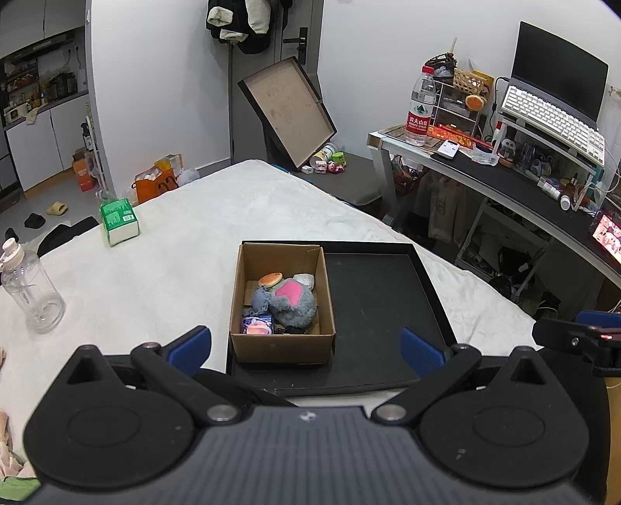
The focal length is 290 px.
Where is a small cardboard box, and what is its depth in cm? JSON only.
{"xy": [282, 344], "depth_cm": 37.5}
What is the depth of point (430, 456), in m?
0.042
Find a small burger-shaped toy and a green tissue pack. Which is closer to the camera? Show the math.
Small burger-shaped toy: pixel (270, 280), depth ≈ 49.2 cm
Green tissue pack: pixel (118, 222), depth ≈ 61.1 cm
Compare the depths: 49.2 < 61.1
Closer to the camera: small burger-shaped toy
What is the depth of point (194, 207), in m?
0.754
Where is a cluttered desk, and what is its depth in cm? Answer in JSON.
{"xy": [505, 171], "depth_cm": 61.0}
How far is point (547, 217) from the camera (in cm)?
45.6
